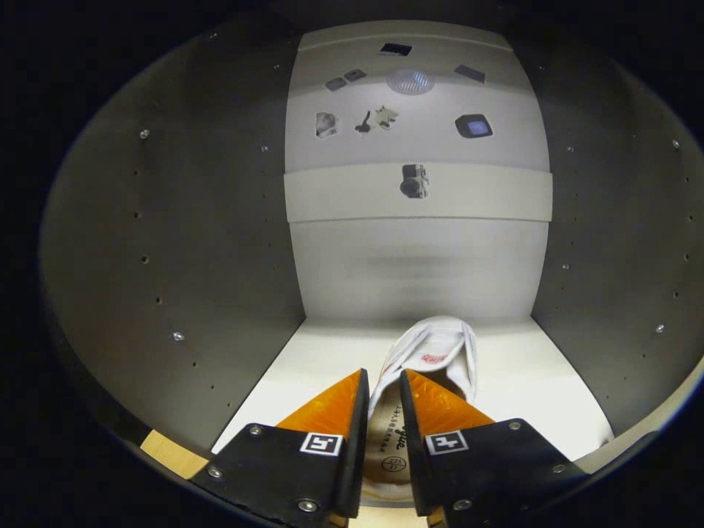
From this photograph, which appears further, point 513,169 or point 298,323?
point 298,323

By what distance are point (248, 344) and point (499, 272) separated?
312 millimetres

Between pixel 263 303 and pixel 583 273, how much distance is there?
34.6cm

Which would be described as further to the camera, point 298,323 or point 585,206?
point 298,323

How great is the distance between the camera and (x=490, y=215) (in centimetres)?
25.2

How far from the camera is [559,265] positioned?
210mm

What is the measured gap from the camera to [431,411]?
81 mm

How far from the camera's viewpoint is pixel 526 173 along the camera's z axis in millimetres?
222

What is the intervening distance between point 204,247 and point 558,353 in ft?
1.25

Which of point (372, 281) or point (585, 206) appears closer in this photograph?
point (585, 206)

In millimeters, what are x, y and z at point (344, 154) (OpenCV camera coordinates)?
(-14, -158, 274)

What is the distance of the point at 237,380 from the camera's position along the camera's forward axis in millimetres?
183

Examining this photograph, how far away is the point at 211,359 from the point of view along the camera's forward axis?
16.0 cm

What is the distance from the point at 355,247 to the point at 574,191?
279 mm

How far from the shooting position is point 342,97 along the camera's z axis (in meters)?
0.25

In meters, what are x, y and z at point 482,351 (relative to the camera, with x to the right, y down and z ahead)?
(0.145, 0.114, 0.225)

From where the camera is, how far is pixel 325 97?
255 mm
